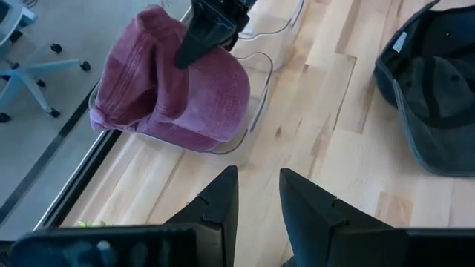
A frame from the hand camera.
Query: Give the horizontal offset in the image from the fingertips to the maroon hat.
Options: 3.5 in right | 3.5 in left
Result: 3.5 in left
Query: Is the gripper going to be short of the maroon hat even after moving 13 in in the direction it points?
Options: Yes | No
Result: No
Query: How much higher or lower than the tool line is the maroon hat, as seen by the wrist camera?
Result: 0.7 in up
